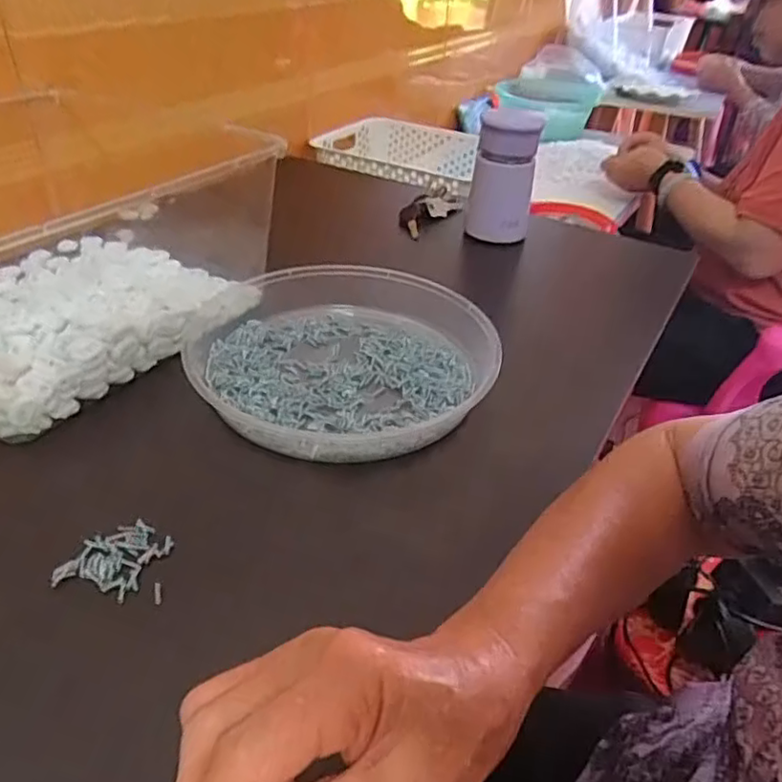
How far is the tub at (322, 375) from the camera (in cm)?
50.1
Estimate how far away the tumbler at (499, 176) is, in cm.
70.8
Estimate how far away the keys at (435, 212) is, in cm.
76.8
